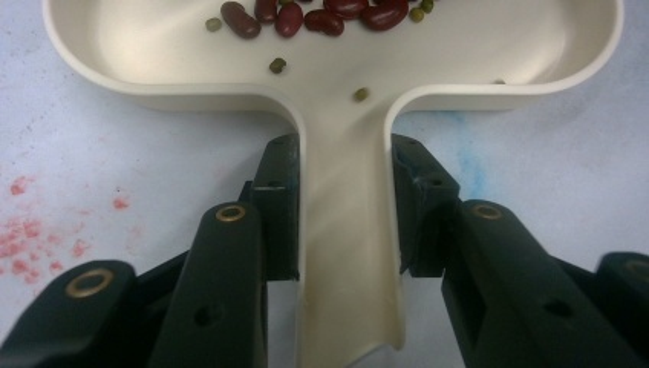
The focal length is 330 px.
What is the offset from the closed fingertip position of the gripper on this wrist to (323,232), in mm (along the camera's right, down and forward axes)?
(-5, 18, -12)

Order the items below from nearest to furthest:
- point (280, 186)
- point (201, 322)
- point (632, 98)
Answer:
point (201, 322), point (280, 186), point (632, 98)

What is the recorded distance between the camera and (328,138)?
10.3cm

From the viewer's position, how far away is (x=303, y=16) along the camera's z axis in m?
0.108

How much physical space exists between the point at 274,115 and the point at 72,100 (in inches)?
2.77

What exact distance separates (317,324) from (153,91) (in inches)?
2.92

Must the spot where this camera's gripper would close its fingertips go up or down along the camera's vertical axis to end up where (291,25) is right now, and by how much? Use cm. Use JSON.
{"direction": "up", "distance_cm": 4.6}

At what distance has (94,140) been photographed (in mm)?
110

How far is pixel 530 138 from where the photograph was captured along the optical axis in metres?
0.115

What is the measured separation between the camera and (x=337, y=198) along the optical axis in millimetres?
99

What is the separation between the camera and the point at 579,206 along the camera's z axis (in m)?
0.112

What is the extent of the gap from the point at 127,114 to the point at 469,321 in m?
0.117

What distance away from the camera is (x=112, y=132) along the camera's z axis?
0.362 feet

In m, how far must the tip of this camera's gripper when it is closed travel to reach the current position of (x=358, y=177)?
0.010

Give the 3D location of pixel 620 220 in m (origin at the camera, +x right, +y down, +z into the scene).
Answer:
(0.100, 0.012, 0.112)

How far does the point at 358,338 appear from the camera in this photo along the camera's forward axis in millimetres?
89

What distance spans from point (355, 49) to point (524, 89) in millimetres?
51

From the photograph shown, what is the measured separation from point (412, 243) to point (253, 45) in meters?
0.079

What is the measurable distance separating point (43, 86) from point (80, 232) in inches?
2.06

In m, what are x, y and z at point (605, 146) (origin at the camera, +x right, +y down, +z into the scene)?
(0.098, -0.013, 0.116)

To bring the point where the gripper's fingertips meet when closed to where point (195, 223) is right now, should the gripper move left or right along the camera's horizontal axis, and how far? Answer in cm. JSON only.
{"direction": "left", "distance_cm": 4.6}

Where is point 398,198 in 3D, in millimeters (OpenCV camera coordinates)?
(18, 3, 82)

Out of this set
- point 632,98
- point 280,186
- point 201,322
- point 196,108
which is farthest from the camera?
point 632,98

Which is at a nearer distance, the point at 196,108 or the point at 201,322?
the point at 201,322

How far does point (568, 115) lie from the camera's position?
4.61 inches

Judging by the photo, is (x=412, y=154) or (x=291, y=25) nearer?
(x=412, y=154)

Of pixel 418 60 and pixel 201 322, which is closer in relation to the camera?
pixel 201 322
